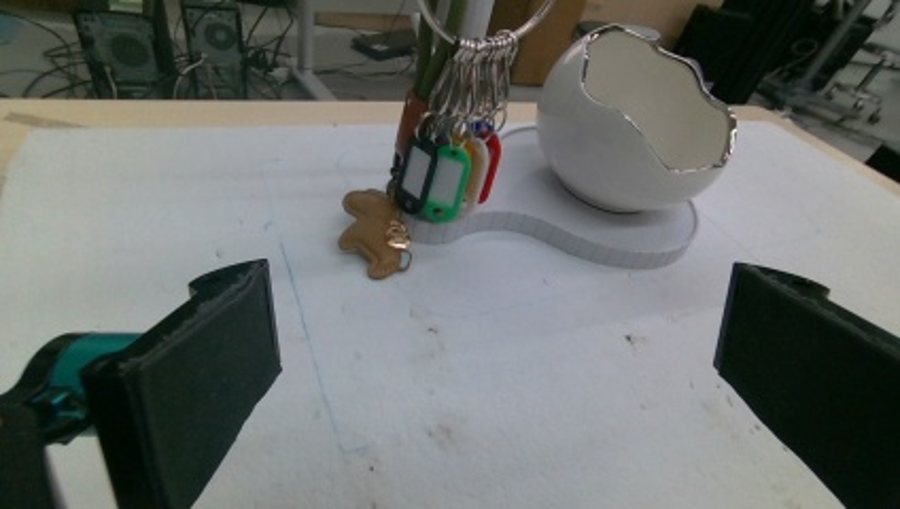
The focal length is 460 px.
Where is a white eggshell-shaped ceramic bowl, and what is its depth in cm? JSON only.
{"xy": [656, 162], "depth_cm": 27.3}
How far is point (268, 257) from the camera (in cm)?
24.9
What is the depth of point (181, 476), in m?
0.060
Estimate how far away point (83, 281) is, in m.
0.214
